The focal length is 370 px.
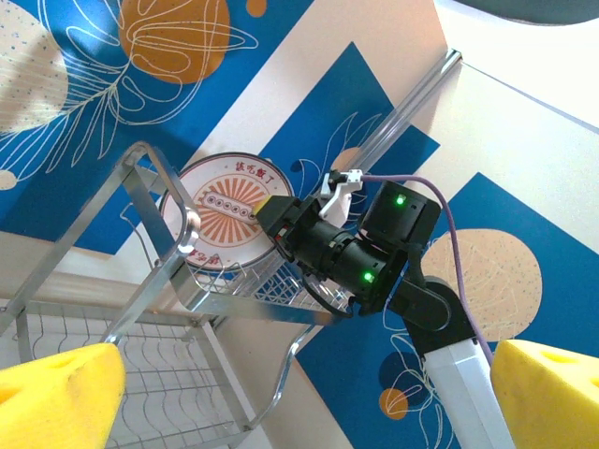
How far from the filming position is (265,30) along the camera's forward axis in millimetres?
597

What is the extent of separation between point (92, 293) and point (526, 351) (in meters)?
0.825

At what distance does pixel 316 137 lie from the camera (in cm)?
82.5

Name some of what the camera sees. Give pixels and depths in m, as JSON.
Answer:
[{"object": "sunburst plate", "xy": [224, 211], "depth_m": 0.494}]

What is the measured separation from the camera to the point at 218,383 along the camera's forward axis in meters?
0.780

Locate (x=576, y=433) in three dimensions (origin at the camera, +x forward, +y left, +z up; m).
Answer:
(0.067, -0.050, -0.038)

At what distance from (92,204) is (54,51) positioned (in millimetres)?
198

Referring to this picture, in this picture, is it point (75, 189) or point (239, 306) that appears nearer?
point (239, 306)

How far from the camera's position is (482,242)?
76.5 centimetres

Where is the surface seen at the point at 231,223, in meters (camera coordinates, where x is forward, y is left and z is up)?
(0.485, 0.090, 0.001)

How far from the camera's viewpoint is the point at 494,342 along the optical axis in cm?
70.6

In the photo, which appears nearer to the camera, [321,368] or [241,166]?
[241,166]

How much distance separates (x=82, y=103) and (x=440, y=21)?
735 mm

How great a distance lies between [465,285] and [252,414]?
1.783ft

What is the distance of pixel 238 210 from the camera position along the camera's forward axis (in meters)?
0.493

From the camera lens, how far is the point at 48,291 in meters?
0.684

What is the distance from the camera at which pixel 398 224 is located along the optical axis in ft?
1.204

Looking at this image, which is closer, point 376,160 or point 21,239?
point 21,239
